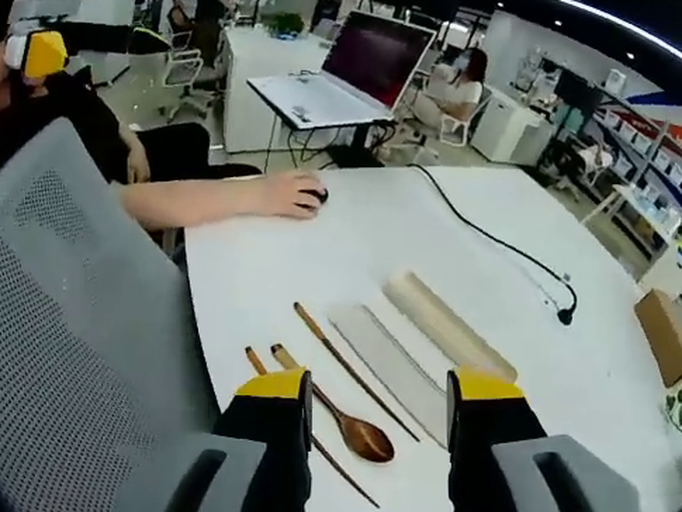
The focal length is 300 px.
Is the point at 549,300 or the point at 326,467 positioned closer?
the point at 326,467

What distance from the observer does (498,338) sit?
41.2cm

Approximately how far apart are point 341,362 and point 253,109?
2.03 meters

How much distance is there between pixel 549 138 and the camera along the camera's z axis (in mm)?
3312

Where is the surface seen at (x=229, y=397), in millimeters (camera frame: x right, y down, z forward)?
(-125, 155, 285)

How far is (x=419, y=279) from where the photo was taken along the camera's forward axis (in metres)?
0.46

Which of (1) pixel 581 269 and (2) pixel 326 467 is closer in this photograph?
(2) pixel 326 467

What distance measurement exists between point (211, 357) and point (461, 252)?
469mm

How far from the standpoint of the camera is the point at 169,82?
198.0cm

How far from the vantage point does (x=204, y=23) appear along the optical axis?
257.6 cm

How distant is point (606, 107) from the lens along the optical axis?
321.2cm

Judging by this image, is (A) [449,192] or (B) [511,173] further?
(B) [511,173]

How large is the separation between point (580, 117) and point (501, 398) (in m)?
4.45

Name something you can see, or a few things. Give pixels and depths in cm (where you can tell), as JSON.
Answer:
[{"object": "white rectangular table", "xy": [262, 279], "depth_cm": 40.6}, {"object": "brown wooden spoon", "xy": [338, 415], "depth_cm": 29.4}, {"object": "black cable", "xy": [492, 238]}, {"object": "pale oblong cutlery case", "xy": [394, 356], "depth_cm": 36.2}]

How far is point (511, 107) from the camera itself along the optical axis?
9.281 feet

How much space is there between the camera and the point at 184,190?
420mm

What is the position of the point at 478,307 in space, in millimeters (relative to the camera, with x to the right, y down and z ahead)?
(226, 88, 451)

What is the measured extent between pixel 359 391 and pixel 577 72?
6738 millimetres
